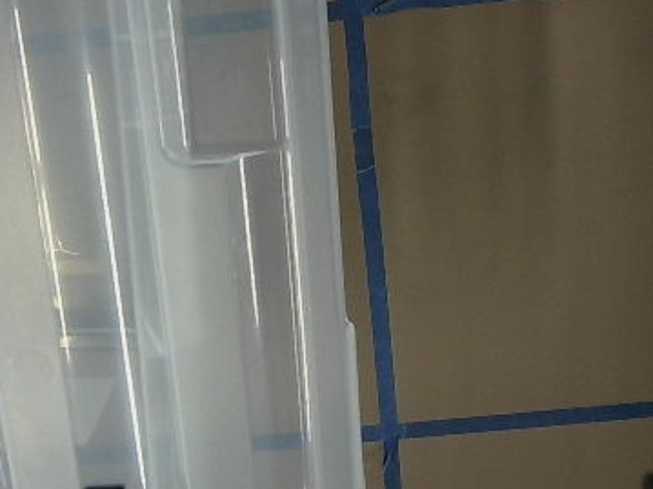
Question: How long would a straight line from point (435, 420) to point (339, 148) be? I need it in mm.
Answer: The segment joining point (435, 420) and point (339, 148) has a length of 166 millimetres.

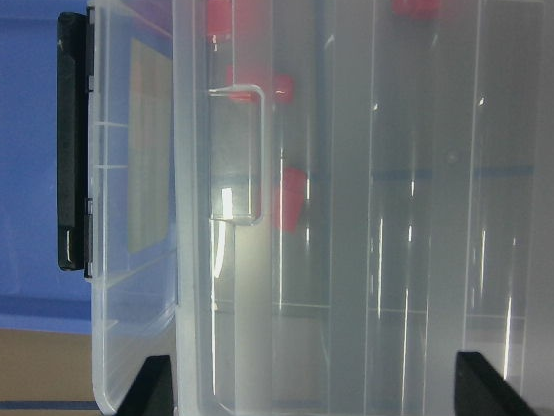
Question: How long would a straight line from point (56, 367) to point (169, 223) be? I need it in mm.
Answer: The segment joining point (56, 367) and point (169, 223) has a length of 232 millimetres.

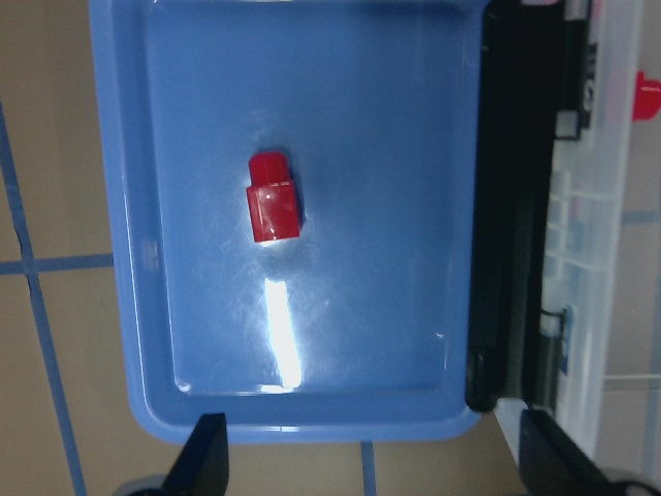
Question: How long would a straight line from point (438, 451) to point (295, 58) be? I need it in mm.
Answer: The segment joining point (438, 451) and point (295, 58) has a length of 347 millimetres.

